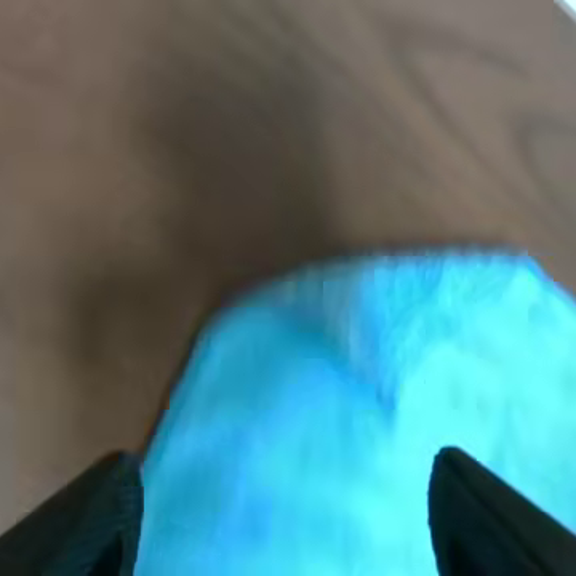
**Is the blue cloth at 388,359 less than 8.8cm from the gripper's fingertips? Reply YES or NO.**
NO.

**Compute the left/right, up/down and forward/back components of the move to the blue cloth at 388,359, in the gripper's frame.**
4.7cm right; 5.0cm down; 11.2cm forward.

